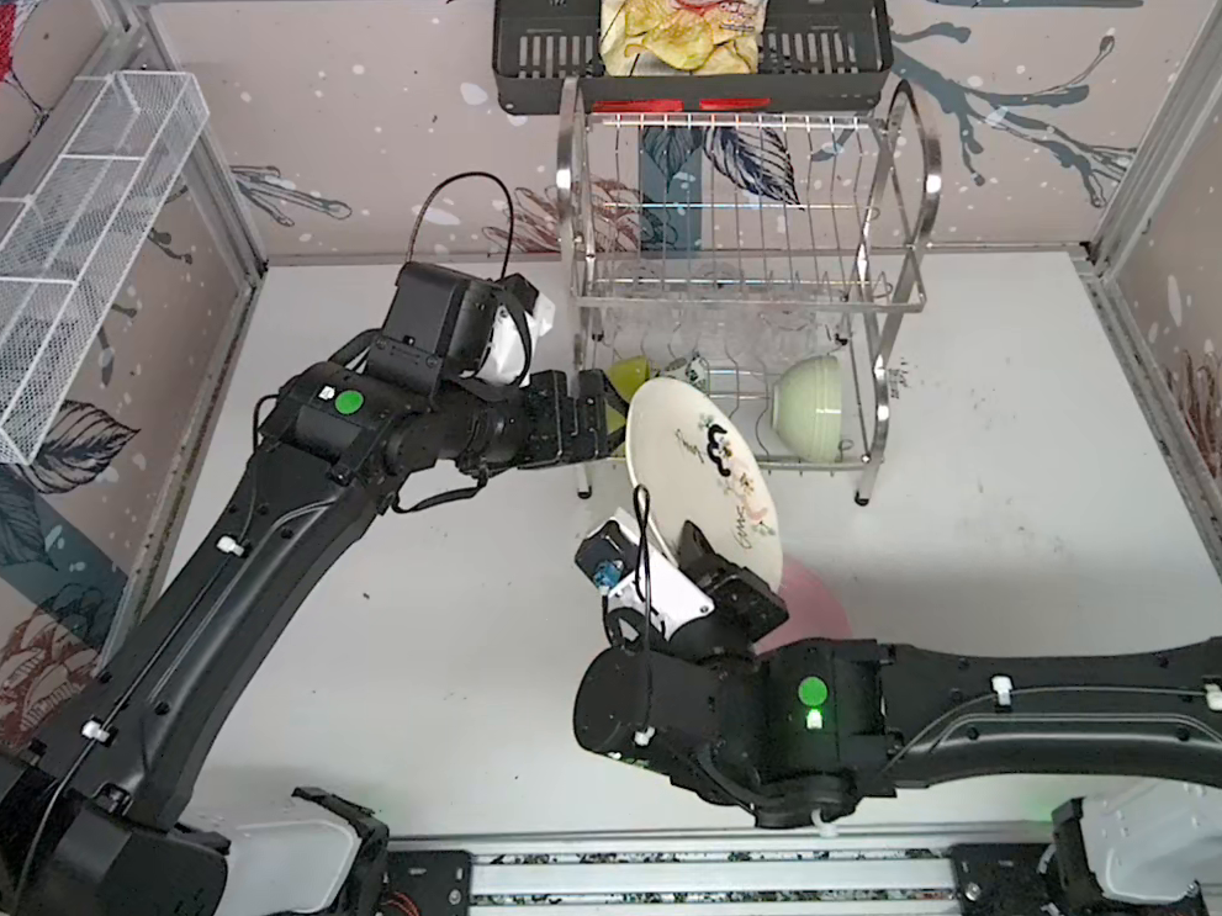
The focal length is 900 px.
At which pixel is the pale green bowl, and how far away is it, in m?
(809, 403), 0.905 m
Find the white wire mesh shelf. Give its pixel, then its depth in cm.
(9, 331), 74.8 cm
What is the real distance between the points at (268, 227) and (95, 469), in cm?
41.9
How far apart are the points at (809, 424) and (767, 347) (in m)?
0.14
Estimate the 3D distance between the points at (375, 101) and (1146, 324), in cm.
103.9
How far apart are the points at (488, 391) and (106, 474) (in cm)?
58.4
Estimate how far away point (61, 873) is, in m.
0.37
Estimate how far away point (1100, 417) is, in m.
1.07
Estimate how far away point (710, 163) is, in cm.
118.1
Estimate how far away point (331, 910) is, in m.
0.63
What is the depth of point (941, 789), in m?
0.46
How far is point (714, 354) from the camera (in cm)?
107.1
